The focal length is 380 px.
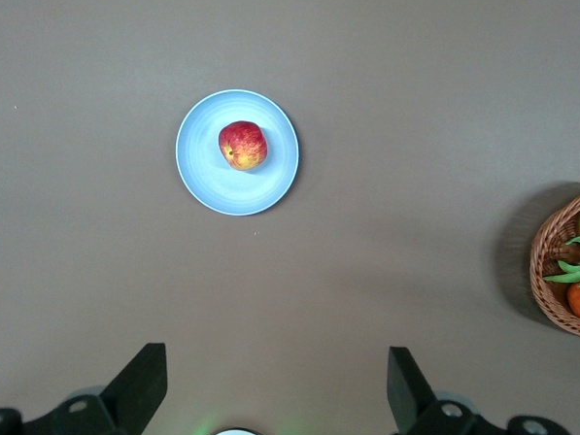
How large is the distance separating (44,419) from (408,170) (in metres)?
0.590

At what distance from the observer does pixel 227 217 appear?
25.65 inches

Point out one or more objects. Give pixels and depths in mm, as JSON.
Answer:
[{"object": "apple", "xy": [244, 146], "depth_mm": 554}]

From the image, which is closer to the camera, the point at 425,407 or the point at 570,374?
the point at 425,407

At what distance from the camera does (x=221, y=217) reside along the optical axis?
25.71 inches

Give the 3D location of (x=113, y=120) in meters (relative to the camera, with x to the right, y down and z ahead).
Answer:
(-0.296, -0.162, 0.640)

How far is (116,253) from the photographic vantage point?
67.7 cm

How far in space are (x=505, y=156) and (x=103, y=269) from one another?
719 mm

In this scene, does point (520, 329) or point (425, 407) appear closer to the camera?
point (425, 407)

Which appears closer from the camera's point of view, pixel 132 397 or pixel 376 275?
pixel 132 397

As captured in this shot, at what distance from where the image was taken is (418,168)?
24.22 inches

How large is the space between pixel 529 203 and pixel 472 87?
0.214 meters

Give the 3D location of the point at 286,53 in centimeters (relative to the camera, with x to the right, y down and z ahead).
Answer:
(-0.6, -26.0, 60.2)

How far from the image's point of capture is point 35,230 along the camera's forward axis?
681mm

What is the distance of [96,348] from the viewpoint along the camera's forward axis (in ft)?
2.329

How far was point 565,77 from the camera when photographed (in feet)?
1.890

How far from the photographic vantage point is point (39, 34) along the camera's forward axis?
2.057 feet

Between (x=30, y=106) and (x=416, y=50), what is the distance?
2.104ft
